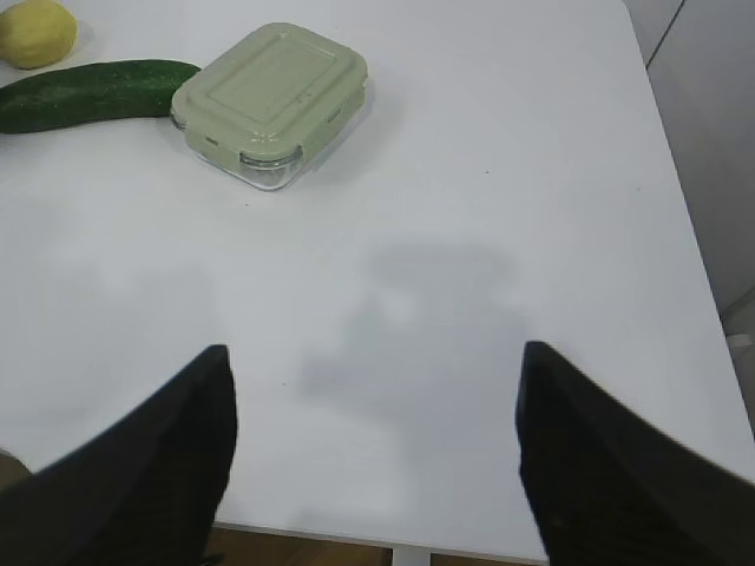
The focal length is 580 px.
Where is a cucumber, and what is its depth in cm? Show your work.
Location: (122, 89)
Edge pixels: (95, 63), (101, 119)
Size in the image = sqrt((101 - 95)^2 + (119 - 63)^2) = 56 px
Actual size: about 4.1 cm
Distance from the camera = focal length * actual size / size in the image = 580 * 4.1 / 56 = 42.5 cm
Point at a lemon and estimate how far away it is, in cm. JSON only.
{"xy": [38, 28], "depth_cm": 46.8}
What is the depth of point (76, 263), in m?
0.388
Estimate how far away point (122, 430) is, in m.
0.084
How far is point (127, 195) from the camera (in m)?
0.425
